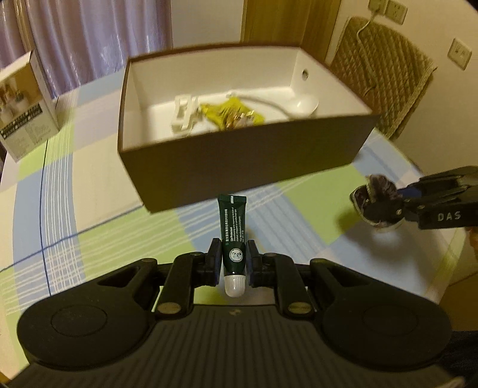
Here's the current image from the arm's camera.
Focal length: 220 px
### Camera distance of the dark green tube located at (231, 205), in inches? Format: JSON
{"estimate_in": 6.9}

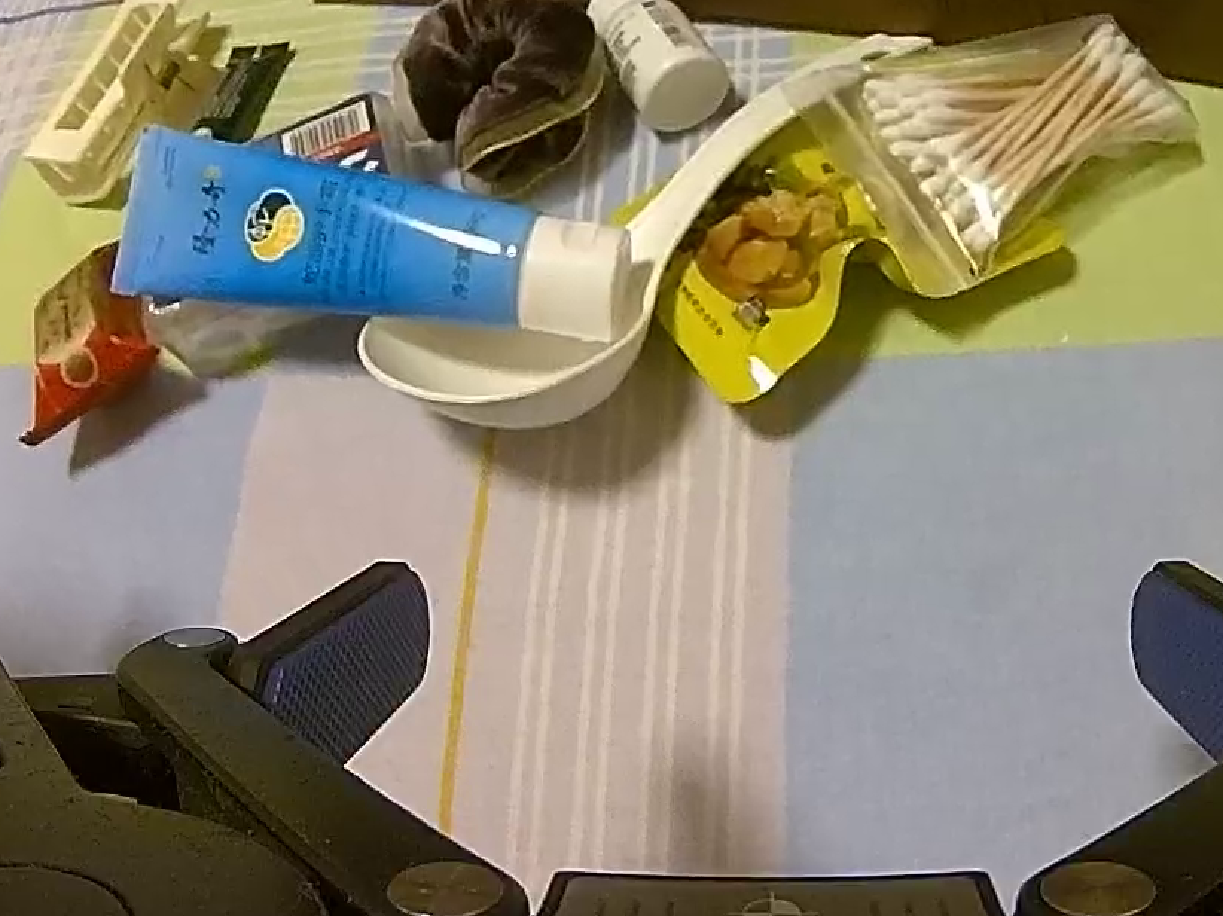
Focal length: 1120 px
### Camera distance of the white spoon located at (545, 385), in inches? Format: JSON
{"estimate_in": 9.3}

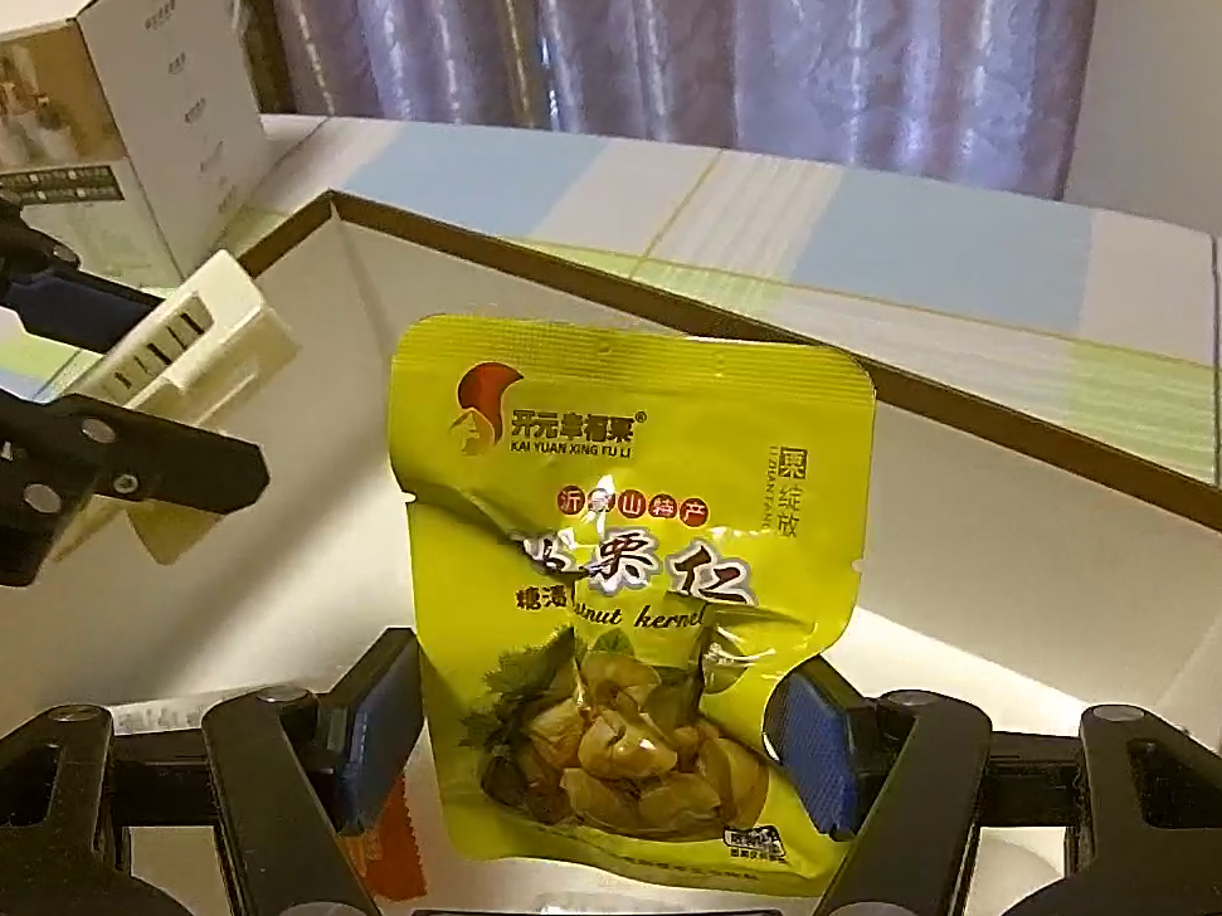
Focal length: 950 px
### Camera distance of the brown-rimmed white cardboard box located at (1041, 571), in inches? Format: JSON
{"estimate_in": 10.0}

